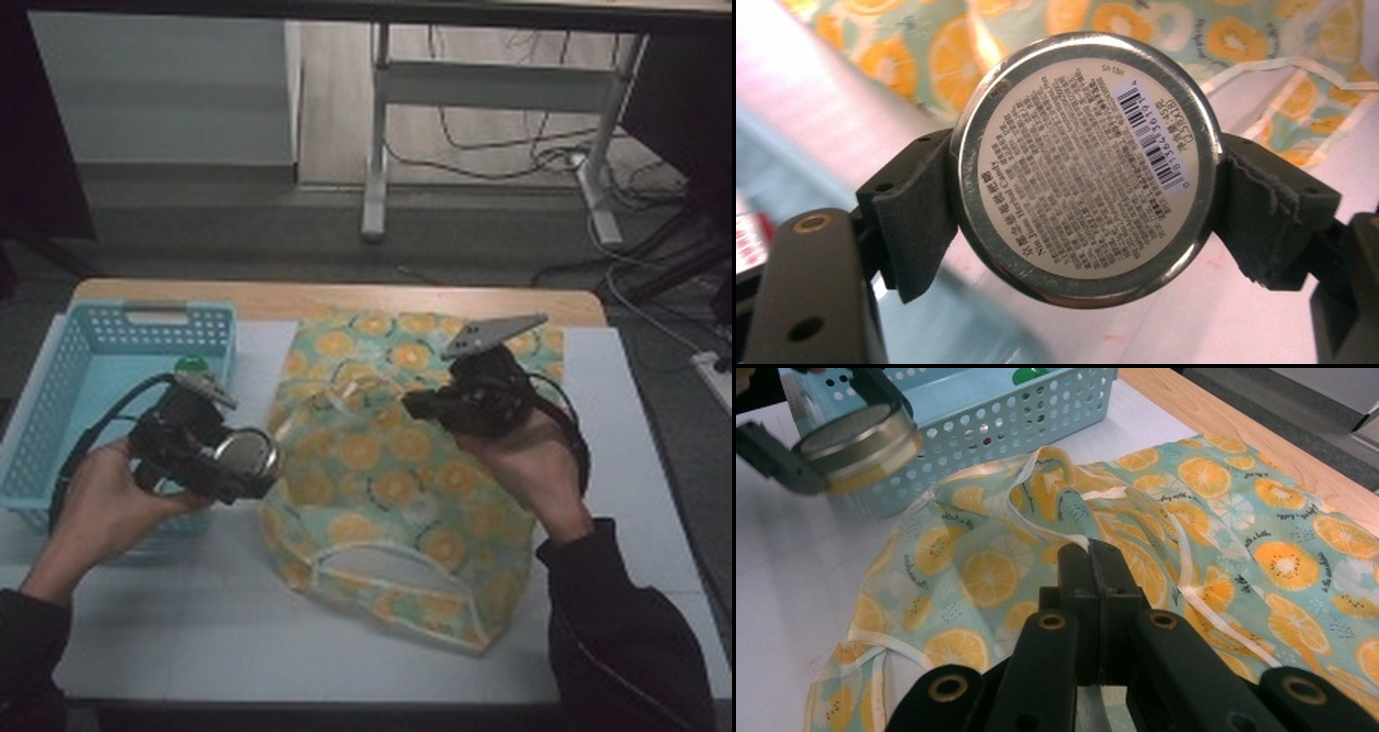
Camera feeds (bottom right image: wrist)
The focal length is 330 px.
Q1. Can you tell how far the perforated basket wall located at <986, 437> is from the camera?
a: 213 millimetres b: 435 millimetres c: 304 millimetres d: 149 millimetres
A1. c

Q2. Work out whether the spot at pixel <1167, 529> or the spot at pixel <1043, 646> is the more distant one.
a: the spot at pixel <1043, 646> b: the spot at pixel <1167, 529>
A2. b

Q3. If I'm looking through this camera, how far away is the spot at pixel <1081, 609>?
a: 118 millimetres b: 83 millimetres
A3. b

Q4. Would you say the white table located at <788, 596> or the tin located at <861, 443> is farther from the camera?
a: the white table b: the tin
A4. a

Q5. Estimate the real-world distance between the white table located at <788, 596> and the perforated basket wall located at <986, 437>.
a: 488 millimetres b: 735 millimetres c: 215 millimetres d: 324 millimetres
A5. c

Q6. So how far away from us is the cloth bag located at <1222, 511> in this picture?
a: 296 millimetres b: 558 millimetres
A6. a

